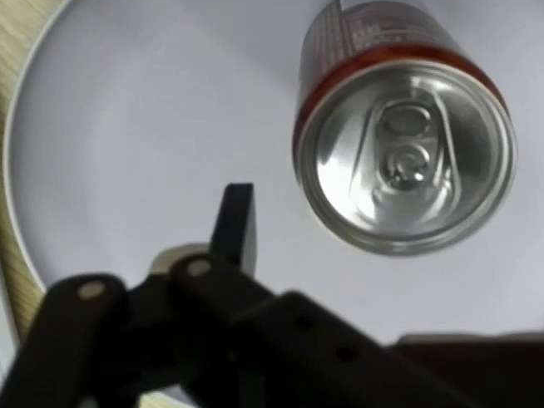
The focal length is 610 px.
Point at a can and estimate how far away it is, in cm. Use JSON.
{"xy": [404, 147], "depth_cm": 14.8}
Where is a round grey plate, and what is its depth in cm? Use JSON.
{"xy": [150, 120], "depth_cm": 26.2}
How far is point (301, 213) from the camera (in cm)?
27.8
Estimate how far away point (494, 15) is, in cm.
23.4
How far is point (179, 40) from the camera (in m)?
0.25
